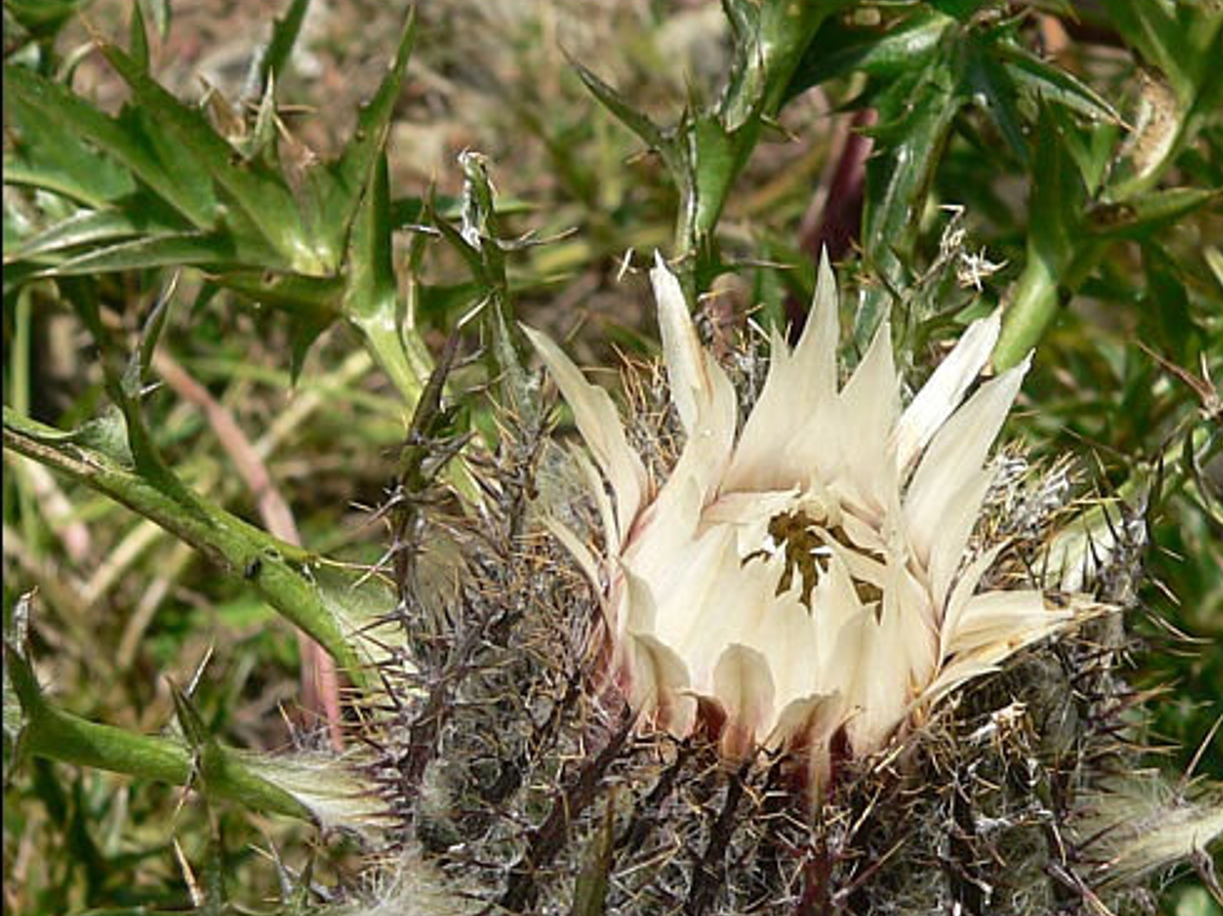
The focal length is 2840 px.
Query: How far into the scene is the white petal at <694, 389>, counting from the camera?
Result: Approx. 8.6 inches
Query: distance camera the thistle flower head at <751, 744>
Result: Approx. 8.1 inches
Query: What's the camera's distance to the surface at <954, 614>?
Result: Approx. 8.3 inches
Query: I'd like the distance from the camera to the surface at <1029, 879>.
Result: Approx. 8.5 inches
